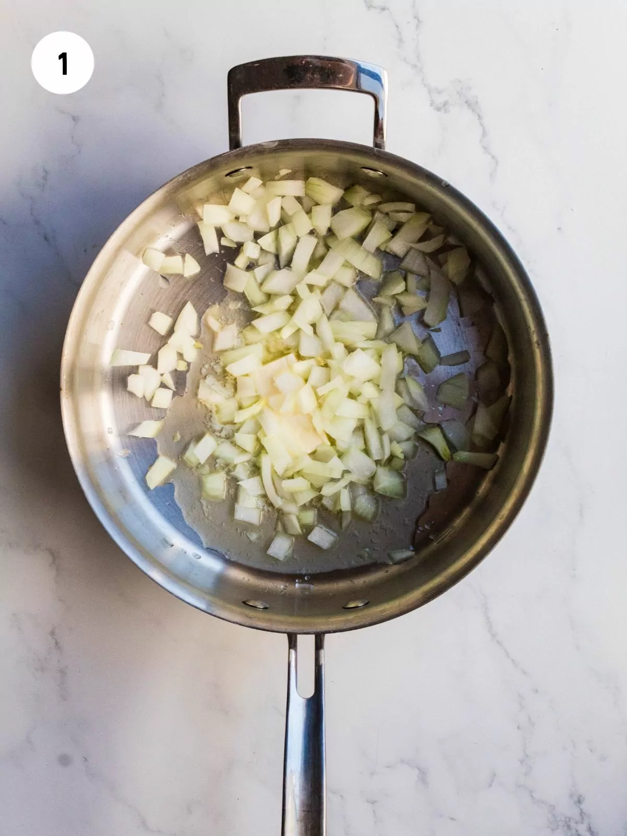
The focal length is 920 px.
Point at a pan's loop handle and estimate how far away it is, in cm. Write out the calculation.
Pixel: (305, 79)
Opposite edges: (227, 87), (387, 82)
Size in pixels = √((387 - 227)² + (87 - 82)²) = 160 px
True size ≈ 8.5 cm
Depth = focal length · true size / size in pixels = 920 · 8.5 / 160 = 48.9 cm
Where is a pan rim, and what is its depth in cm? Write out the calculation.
Pixel: (412, 593)
Opposite edges: (61, 393), (549, 423)
Size in pixels = √((549 - 61)² + (423 - 393)²) = 489 px
True size ≈ 26.7 cm
Depth = focal length · true size / size in pixels = 920 · 26.7 / 489 = 50.2 cm
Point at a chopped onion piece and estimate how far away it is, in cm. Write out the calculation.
Pixel: (437, 300)
Opposite edges: (432, 327), (441, 274)
Size in pixels = √((441 - 432)² + (327 - 274)²) = 54 px
True size ≈ 3.3 cm
Depth = focal length · true size / size in pixels = 920 · 3.3 / 54 = 56.2 cm
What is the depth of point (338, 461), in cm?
54.5
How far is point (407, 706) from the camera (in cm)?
55.6
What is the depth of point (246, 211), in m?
0.552
